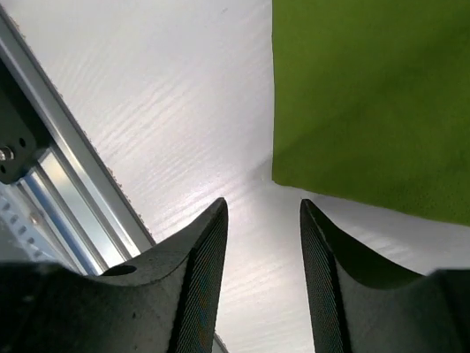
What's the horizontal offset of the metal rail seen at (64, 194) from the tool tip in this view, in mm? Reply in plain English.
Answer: The lateral shift required before the jaws line up with the metal rail seen at (64, 194) is 133 mm left.
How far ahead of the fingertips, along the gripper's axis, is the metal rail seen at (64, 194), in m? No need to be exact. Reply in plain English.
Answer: The approach depth from the fingertips to the metal rail seen at (64, 194) is about 0.05 m.
